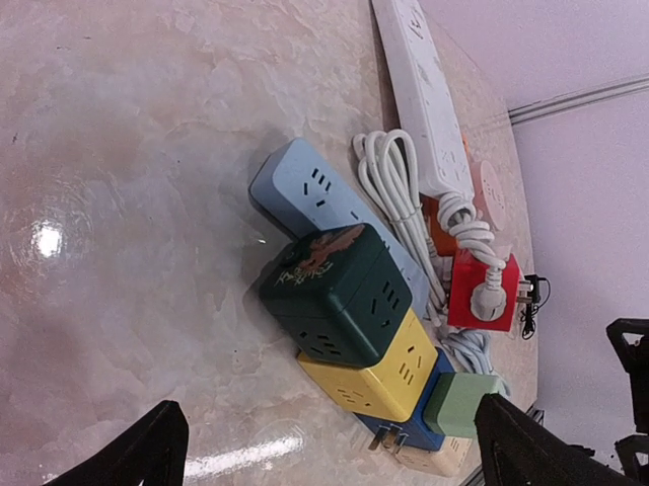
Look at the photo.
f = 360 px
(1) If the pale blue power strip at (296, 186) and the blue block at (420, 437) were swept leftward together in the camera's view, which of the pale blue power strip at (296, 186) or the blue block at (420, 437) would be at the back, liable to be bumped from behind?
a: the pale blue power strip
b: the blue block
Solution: b: the blue block
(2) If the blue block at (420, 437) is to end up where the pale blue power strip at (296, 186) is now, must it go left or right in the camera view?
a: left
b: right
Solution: a: left
